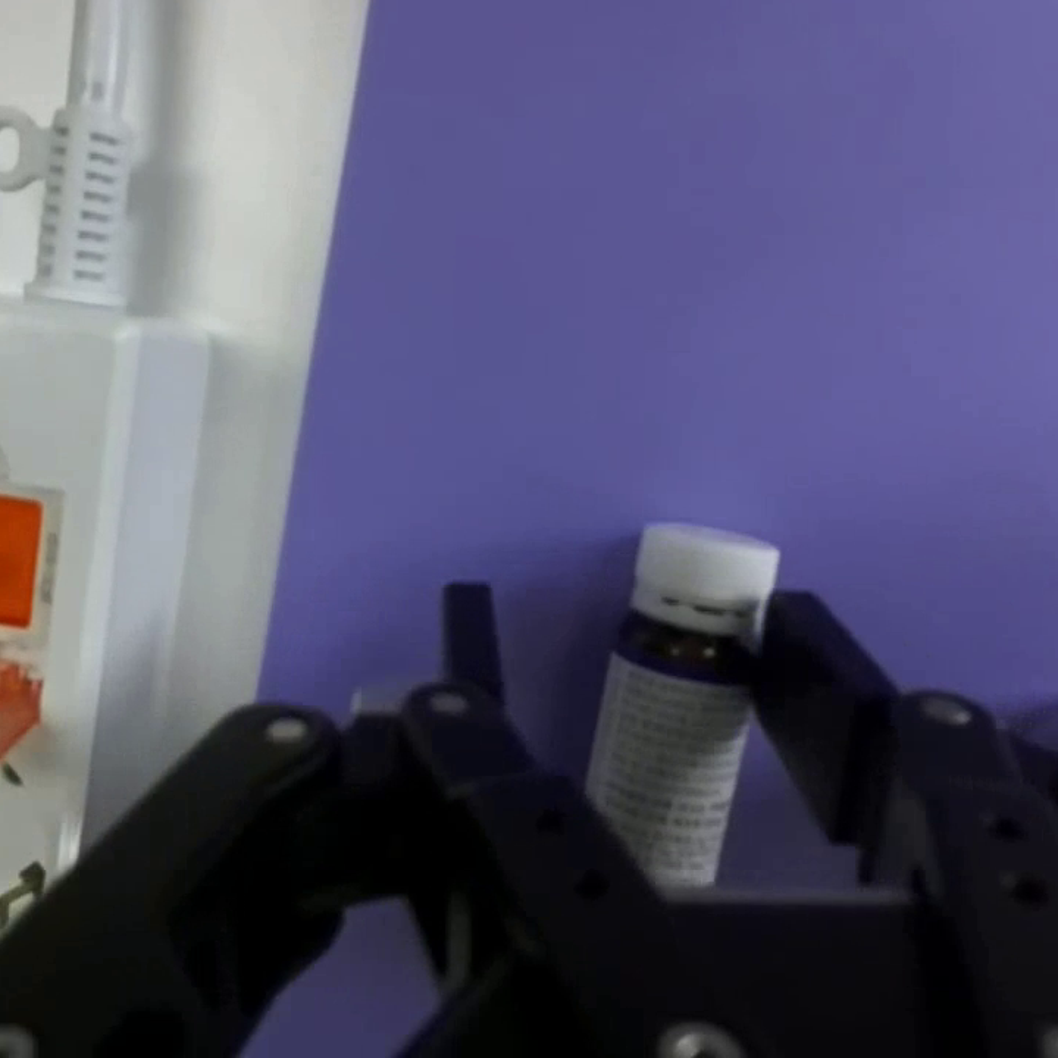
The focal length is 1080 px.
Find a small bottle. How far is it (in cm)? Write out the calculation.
Pixel: (676, 703)
Endpoints: (605, 691), (747, 719)
Apparent size = √((747 − 605)² + (719 − 691)²) = 145 px
Actual size ≈ 2.3 cm
Depth = focal length × actual size ÷ apparent size = 1080 × 2.3 ÷ 145 = 17.1 cm
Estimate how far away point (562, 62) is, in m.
0.178
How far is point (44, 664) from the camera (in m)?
0.164
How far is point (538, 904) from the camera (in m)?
0.086
